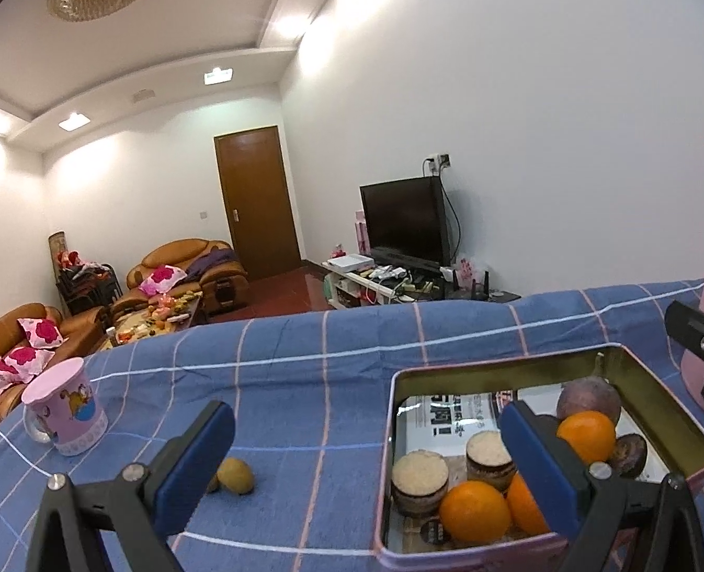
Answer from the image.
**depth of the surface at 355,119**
2.26 meters

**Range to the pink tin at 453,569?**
0.09 meters

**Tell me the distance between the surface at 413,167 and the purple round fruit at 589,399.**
1.82 meters

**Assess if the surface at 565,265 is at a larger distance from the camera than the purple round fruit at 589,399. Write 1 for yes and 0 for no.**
1

